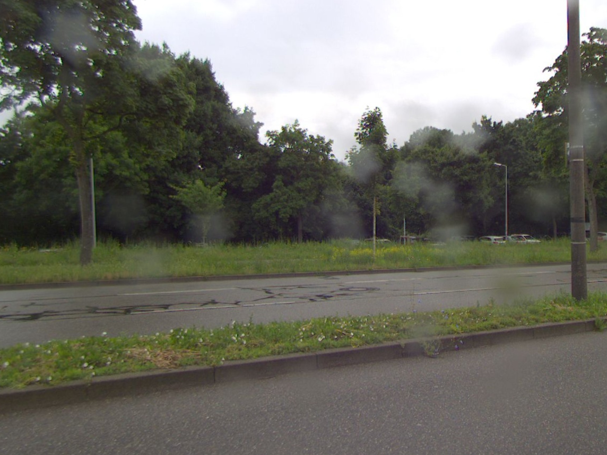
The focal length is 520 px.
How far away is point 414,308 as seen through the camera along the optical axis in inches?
264

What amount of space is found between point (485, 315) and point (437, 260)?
14.6 meters

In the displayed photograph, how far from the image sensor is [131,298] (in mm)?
10912

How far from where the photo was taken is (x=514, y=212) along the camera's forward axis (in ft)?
177

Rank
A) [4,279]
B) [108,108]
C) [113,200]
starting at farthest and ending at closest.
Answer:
1. [113,200]
2. [108,108]
3. [4,279]

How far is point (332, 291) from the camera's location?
11146mm

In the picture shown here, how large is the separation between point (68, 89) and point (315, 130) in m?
23.2

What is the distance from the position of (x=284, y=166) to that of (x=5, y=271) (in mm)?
27947

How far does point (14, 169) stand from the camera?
35.2 meters

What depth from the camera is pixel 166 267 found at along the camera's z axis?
1690cm

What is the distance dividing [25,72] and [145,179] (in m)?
21.2

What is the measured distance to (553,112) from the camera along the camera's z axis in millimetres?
28480

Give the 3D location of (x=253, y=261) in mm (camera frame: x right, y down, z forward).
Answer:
(-1655, 1136, 18413)

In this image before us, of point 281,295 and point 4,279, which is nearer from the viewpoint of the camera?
point 281,295

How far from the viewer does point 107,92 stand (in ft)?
51.5

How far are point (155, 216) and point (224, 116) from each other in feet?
31.1

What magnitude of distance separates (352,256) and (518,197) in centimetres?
3873

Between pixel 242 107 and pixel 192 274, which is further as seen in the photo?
pixel 242 107

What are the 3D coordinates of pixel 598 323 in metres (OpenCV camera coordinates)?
(4.09, 1.29, 6.83)

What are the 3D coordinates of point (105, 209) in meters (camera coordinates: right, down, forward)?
(-13.29, -1.22, 37.60)

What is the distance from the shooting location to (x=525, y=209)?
54.3 metres

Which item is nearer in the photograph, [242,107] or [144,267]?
[144,267]

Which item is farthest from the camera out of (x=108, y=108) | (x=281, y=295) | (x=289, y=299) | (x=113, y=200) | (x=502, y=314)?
(x=113, y=200)
